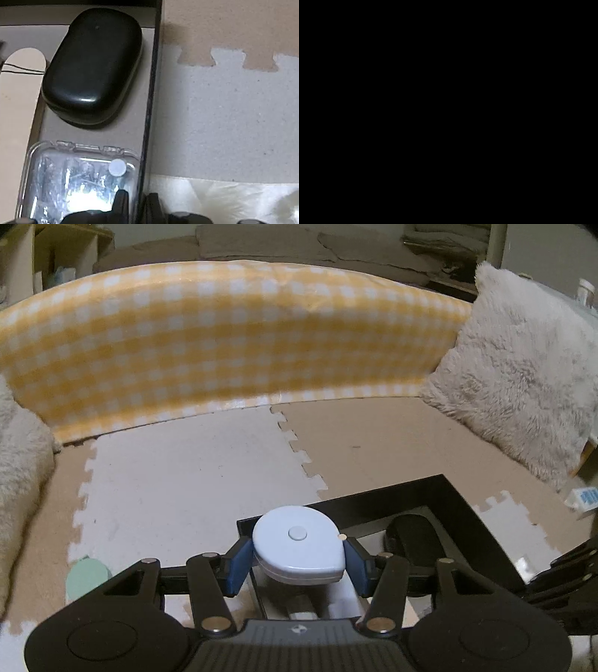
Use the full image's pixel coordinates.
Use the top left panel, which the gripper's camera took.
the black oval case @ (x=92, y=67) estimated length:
79 millimetres
